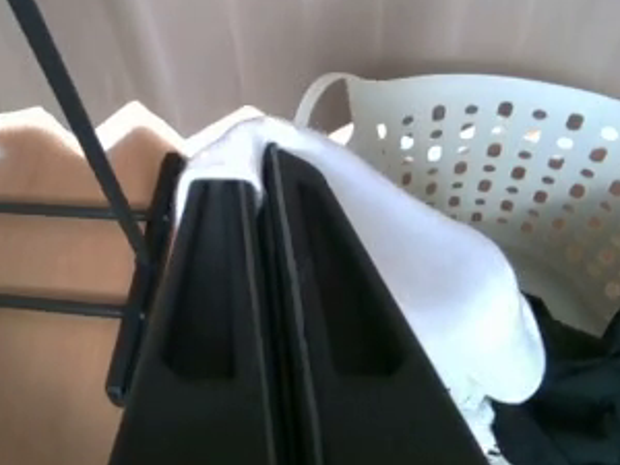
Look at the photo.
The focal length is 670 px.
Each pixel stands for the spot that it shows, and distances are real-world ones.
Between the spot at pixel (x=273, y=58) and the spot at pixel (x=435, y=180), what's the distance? 30.3 centimetres
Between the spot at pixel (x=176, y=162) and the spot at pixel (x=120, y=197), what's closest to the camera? the spot at pixel (x=120, y=197)
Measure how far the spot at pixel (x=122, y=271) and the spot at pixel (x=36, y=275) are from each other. 13.8 centimetres
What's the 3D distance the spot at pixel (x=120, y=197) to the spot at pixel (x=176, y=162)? 25.7 centimetres
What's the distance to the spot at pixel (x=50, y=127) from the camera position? 113.4 centimetres
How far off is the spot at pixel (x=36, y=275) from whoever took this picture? 98.7 centimetres
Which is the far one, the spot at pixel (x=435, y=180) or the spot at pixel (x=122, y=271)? the spot at pixel (x=122, y=271)
